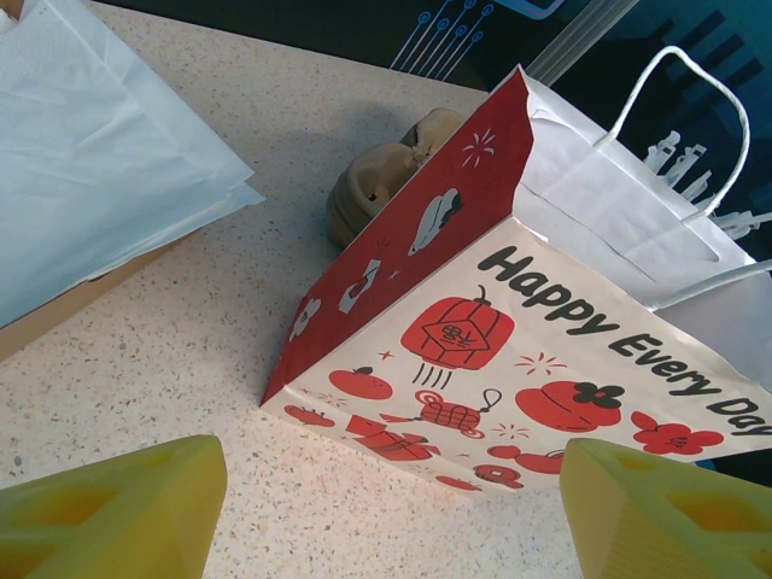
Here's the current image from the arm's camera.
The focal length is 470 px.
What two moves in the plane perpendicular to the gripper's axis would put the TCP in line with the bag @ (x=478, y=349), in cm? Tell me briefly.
Shift 4.1 centimeters right and 5.6 centimeters down.
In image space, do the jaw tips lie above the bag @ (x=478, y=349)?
No.
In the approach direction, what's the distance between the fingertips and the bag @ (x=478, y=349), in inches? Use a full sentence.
In the pointing direction, the distance still to close between the jaws and the bag @ (x=478, y=349) is 4.8 inches.
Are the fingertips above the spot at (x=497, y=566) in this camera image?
Yes.
